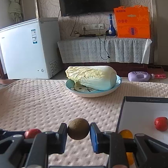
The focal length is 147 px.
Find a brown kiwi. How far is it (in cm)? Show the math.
Location: (78, 131)
Endpoints: (77, 140), (79, 117)
Apparent span = sqrt((79 - 77)**2 + (140 - 117)**2) = 23 px
Physical span ~ 2.3 cm
Distance from the camera = focal length * physical span / apparent span = 147 * 2.3 / 23 = 14.7 cm
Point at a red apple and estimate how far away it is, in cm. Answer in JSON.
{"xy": [161, 123], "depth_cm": 27.9}
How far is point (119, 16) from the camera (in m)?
1.510
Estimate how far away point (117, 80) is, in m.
0.513
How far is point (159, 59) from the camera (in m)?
1.887
